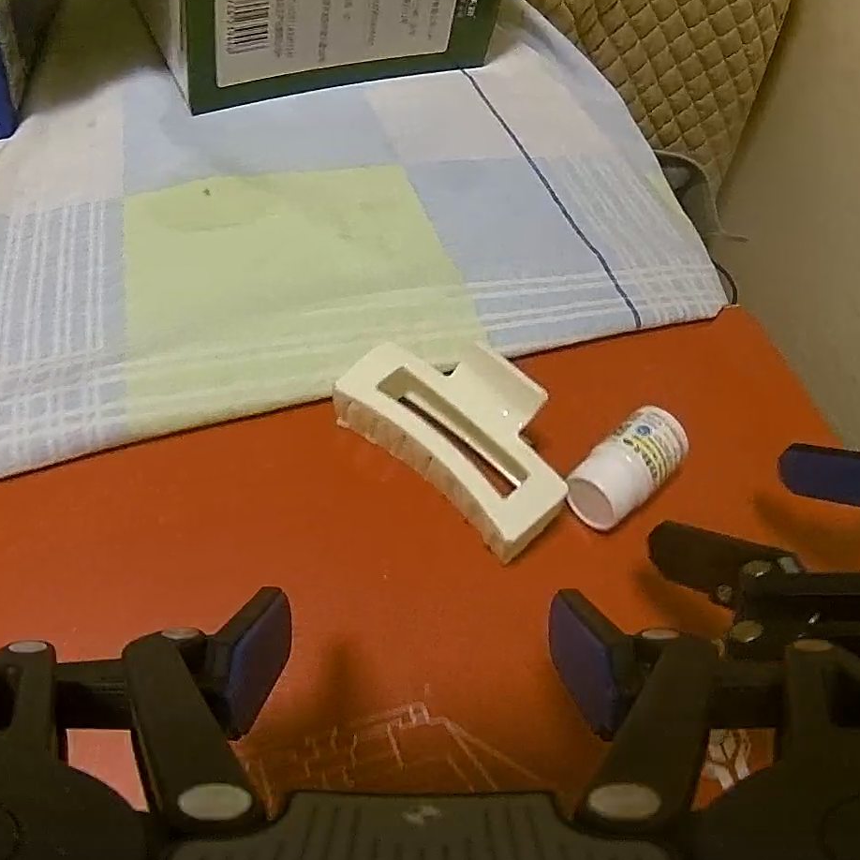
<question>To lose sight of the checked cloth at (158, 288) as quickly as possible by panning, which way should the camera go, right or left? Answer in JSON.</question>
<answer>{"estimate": "right"}</answer>
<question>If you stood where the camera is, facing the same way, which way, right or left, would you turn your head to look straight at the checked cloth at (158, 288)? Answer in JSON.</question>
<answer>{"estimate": "left"}</answer>
